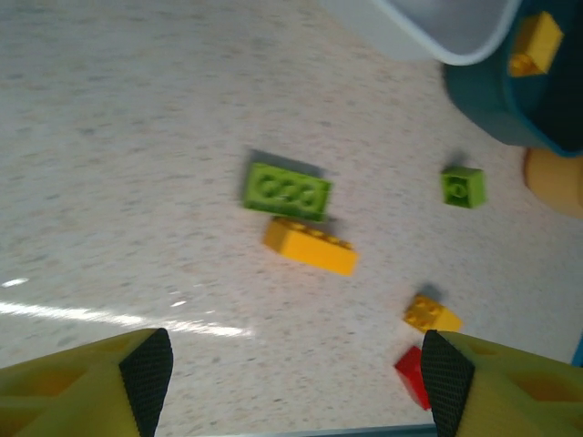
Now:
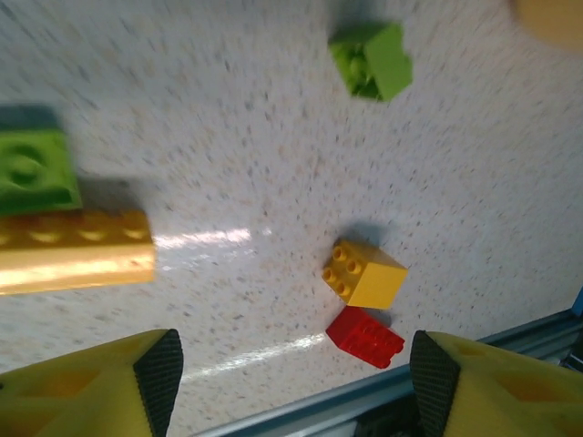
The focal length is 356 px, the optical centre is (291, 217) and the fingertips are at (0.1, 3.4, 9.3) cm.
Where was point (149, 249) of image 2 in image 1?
[355, 256]
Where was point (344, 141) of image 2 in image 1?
[435, 228]
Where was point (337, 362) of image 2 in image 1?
[392, 400]
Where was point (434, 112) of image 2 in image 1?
[480, 225]
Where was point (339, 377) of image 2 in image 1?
[390, 416]
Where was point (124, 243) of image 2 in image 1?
[345, 248]
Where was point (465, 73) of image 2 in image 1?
[498, 207]
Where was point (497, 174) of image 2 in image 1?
[508, 277]
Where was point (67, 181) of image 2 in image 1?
[320, 211]
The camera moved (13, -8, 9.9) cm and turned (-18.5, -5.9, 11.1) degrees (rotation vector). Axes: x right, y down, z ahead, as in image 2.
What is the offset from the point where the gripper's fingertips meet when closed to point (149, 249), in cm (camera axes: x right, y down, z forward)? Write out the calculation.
Same point in image 1: (355, 256)
Lens distortion: small
Without the rotation = (355, 256) rotated by (18.5, 5.9, -11.1) degrees = (391, 122)
Parallax in x = 391 - 149 = 242 px
Pixels from centre = 391 - 291 = 100 px
Depth = (focal length · move right - pixels from centre · move ahead) / parallax = (356 · 13 - 100 · 9.9) / 242 = (4628 - 990) / 242 = 3638 / 242 = 15.0 cm
Right of the camera = (x - centre x) · depth / focal length = (149 - 291) · 15.0 / 356 = -6.0 cm
Down from the camera = (y - centre y) · depth / focal length = (249 - 217) · 15.0 / 356 = 1.3 cm
Offset = (right, down, depth) - fingertips = (-6.0, 1.3, 15.0) - (0.1, 3.4, 9.3) = (-6.1, -2.1, 5.7) cm
Between the fingers? no
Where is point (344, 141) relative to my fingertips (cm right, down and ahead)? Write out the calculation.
Same point in image 1: (435, 228)
Lens distortion: small
Without the rotation = (435, 228) rotated by (18.5, 5.9, -11.1) degrees = (477, 72)
Parallax in x = 477 - 344 = 133 px
Pixels from centre = 477 - 291 = 186 px
Depth = (focal length · move right - pixels from centre · move ahead) / parallax = (356 · 13 - 186 · 9.9) / 133 = (4628 - 1841.4) / 133 = 2786.6 / 133 = 21.0 cm
Right of the camera = (x - centre x) · depth / focal length = (344 - 291) · 21.0 / 356 = 3.1 cm
Down from the camera = (y - centre y) · depth / focal length = (141 - 217) · 21.0 / 356 = -4.5 cm
Offset = (right, down, depth) - fingertips = (3.1, -4.5, 21.0) - (0.1, 3.4, 9.3) = (3.0, -7.9, 11.7) cm
Between the fingers? no
